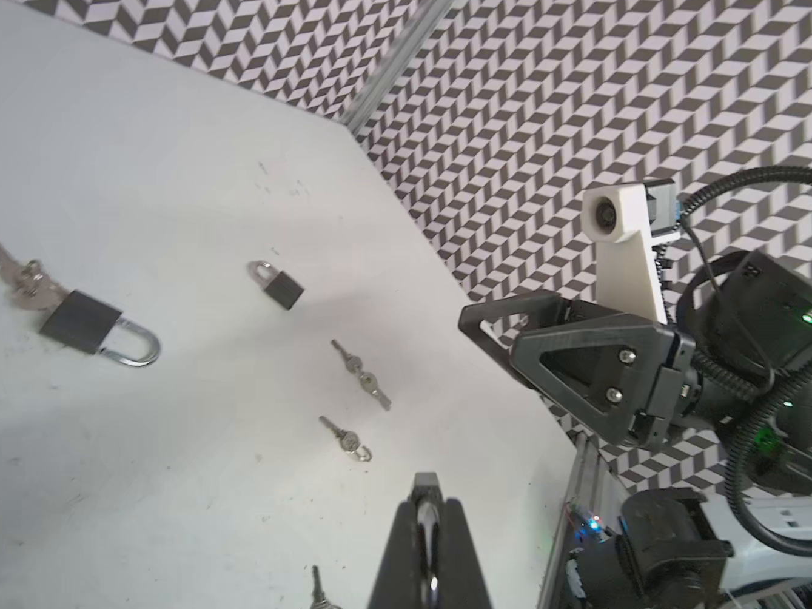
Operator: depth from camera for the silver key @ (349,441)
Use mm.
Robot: 341
